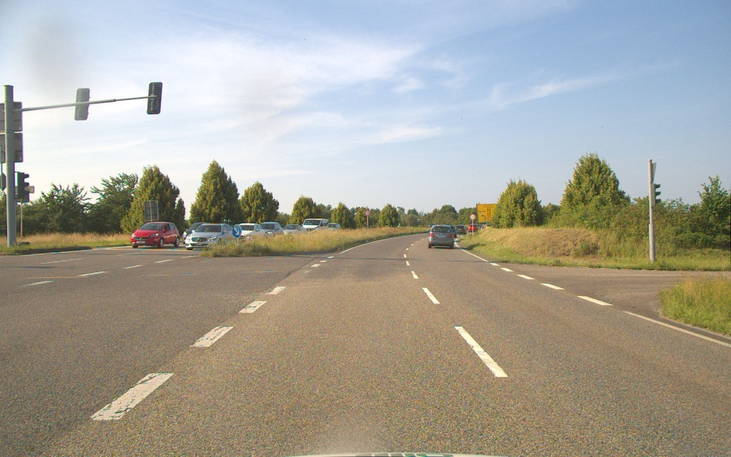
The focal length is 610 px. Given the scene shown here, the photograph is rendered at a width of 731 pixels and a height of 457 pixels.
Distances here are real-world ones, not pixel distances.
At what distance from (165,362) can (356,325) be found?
3406mm

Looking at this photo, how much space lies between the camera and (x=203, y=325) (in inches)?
362

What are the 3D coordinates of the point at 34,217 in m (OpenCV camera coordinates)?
(-39.00, -0.80, 71.20)

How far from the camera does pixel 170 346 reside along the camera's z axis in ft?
25.3

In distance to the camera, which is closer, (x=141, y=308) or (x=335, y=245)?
(x=141, y=308)

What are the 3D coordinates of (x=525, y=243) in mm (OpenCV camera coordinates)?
(8486, 957, 33760)

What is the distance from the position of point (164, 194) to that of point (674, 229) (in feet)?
171

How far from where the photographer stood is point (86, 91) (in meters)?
28.2

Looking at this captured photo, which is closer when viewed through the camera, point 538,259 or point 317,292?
point 317,292

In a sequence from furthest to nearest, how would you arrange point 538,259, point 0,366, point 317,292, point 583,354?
point 538,259
point 317,292
point 583,354
point 0,366

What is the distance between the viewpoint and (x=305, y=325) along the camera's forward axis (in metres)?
9.35

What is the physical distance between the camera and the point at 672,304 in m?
11.4

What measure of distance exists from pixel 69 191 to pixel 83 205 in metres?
2.35

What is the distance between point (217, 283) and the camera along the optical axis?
616 inches

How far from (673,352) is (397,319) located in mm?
4098

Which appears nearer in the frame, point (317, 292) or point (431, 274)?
point (317, 292)

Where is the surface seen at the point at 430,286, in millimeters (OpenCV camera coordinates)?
(1510, 1507, 15737)

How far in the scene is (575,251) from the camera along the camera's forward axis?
2991cm

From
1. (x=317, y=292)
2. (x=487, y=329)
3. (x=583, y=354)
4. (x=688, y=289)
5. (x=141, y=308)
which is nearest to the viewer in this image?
(x=583, y=354)

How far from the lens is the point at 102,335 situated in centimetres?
832

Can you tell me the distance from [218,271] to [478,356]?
13.6 meters

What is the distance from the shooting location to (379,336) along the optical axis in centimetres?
859

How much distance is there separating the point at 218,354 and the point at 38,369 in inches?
73.6
